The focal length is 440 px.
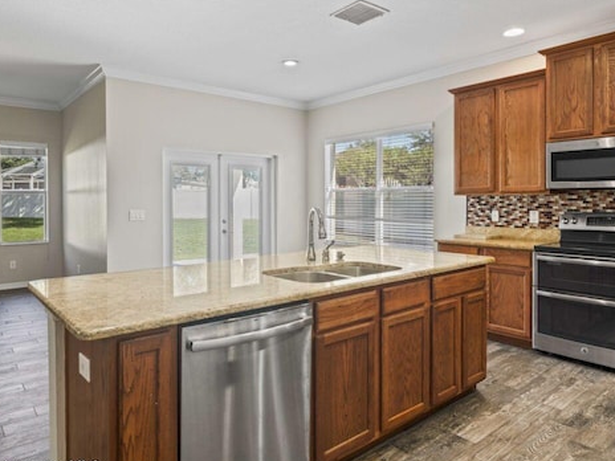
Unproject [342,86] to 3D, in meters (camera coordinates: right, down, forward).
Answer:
(0.47, -1.94, 5.85)

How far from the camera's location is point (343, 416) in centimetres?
215

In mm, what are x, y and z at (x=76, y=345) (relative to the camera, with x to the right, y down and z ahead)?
(-887, 437, 1659)

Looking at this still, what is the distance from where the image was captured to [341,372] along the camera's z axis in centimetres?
213

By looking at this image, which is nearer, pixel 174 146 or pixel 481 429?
pixel 481 429

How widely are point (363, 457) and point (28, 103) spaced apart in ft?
22.5

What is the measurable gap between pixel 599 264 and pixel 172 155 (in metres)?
4.63

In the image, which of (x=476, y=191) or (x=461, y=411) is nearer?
(x=461, y=411)

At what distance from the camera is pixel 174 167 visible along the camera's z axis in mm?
5576

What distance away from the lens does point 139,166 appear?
5115 millimetres

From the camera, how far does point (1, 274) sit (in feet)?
20.9

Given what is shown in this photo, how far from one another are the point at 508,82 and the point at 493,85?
0.44ft

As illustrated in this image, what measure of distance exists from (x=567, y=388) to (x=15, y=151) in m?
7.44

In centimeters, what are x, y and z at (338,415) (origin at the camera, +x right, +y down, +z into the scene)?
(14, 87, 213)

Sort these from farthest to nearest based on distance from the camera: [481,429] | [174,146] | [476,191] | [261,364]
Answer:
[174,146]
[476,191]
[481,429]
[261,364]

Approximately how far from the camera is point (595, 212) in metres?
3.96

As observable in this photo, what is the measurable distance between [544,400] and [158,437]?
101 inches

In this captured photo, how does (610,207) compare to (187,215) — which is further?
(187,215)

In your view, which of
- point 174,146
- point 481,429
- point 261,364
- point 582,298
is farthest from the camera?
point 174,146

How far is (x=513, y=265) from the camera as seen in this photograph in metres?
3.98

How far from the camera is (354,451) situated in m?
2.23

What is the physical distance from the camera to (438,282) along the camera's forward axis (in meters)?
2.64

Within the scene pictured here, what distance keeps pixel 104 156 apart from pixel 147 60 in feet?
3.98
